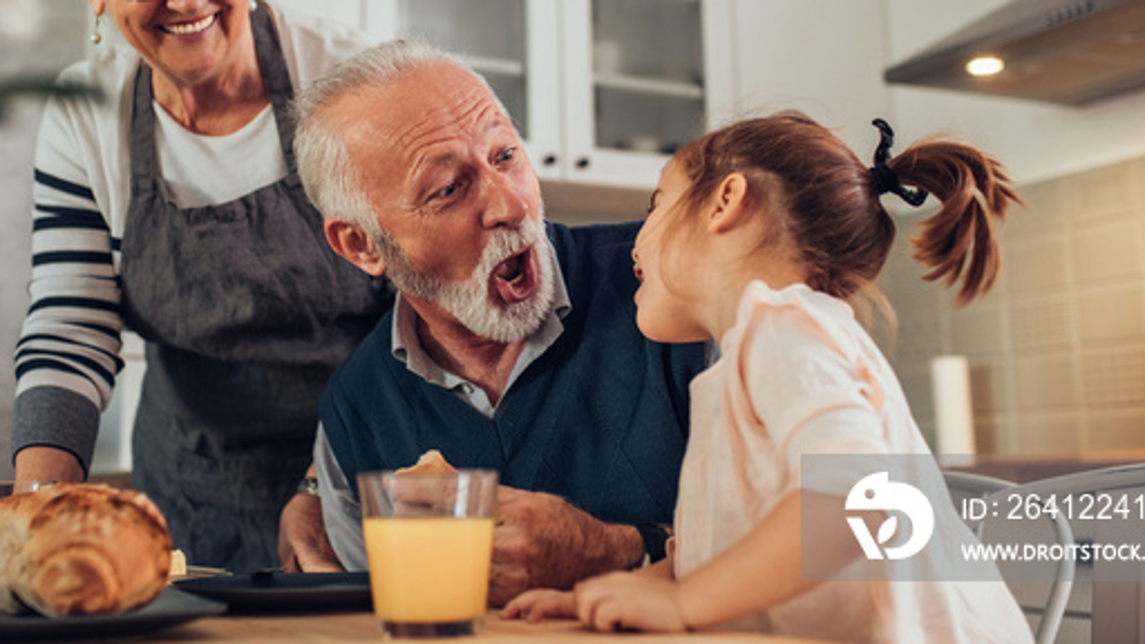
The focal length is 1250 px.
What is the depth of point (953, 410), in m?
3.234
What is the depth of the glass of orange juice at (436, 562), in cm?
73.2
